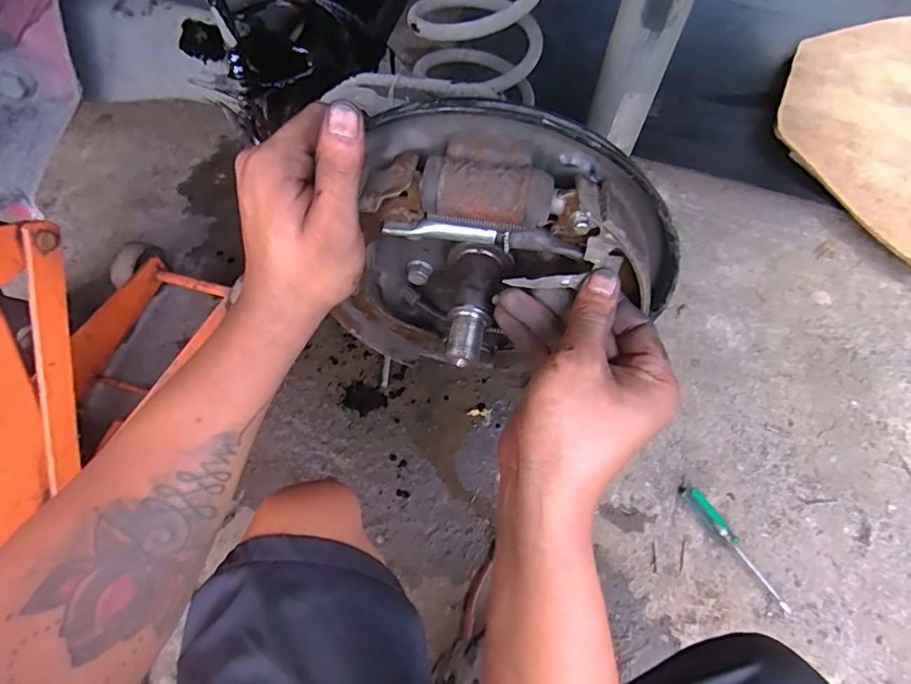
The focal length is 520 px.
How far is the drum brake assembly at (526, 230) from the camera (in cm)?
30.4
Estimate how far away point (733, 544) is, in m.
0.699
